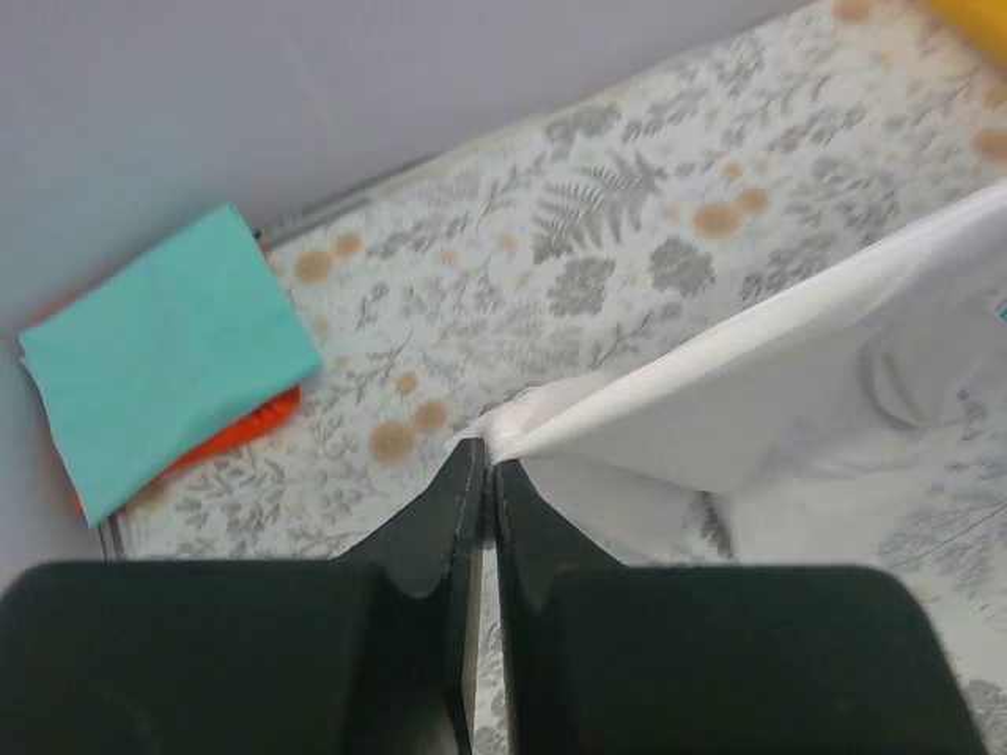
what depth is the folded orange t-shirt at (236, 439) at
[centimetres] 54.1
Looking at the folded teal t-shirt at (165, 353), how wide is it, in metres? 0.240
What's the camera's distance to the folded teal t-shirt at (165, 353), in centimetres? 54.9
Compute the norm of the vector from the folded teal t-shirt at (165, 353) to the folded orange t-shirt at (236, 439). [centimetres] 10.2
